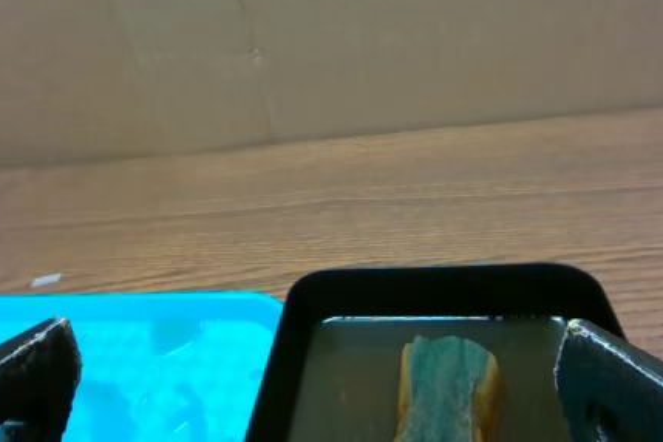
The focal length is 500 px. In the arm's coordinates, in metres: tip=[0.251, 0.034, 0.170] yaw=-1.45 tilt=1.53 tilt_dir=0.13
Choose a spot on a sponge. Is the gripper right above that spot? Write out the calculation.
Sponge: pixel (447, 384)
Where the gripper would land: below the image
Offset right in the image ≈ 0.044 m
Offset up in the image ≈ 0.110 m
Image right, in the arm's axes = (cos(yaw), sin(yaw)) = (cos(-1.45), sin(-1.45)) = (0.121, -0.993)
Image up, in the arm's axes = (-sin(yaw), cos(yaw)) = (0.993, 0.121)
Move = offset right × image right + offset up × image up = 0.044 × (0.121, -0.993) + 0.110 × (0.993, 0.121) = (0.115, -0.030) m
New position = tip + move = (0.251, 0.034) + (0.115, -0.030) = (0.366, 0.004) m
Length of the move = √(0.115² + (-0.030)²) = 0.119 m
Lined up (within 0.02 m)? 0.119 ≥ 0.02, so no
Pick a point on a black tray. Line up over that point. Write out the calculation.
Black tray: pixel (445, 283)
Where the gripper would land: below the image
Offset right in the image ≈ 0.059 m
Offset up in the image ≈ 0.185 m
Image right, in the arm's axes = (cos(yaw), sin(yaw)) = (cos(-1.45), sin(-1.45)) = (0.121, -0.993)
Image up, in the arm's axes = (-sin(yaw), cos(yaw)) = (0.993, 0.121)
Move = offset right × image right + offset up × image up = 0.059 × (0.121, -0.993) + 0.185 × (0.993, 0.121) = (0.191, -0.036) m
New position = tip + move = (0.251, 0.034) + (0.191, -0.036) = (0.442, -0.002) m
Length of the move = √(0.191² + (-0.036)²) = 0.194 m
Lined up before the move (within 0.02 m)? 0.194 ≥ 0.02, so no
